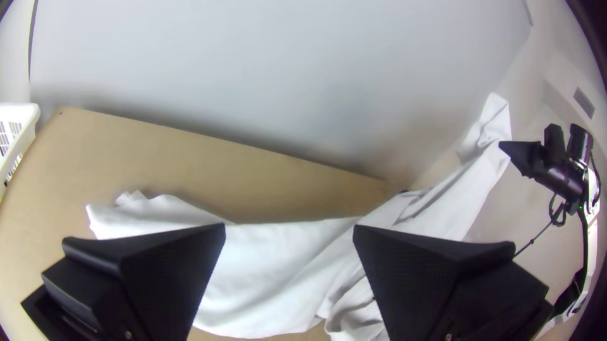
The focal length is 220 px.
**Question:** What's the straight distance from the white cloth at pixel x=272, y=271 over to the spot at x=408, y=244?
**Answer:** Approximately 24.2 cm.

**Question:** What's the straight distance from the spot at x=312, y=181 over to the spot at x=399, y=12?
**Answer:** Approximately 53.4 cm.

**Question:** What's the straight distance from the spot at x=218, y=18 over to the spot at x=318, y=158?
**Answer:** Approximately 57.8 cm.

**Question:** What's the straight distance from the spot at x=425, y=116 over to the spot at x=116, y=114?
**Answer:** Approximately 109.6 cm.

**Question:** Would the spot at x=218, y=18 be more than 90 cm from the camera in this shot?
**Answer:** No.

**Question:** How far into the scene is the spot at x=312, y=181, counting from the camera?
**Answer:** Approximately 49.7 cm.

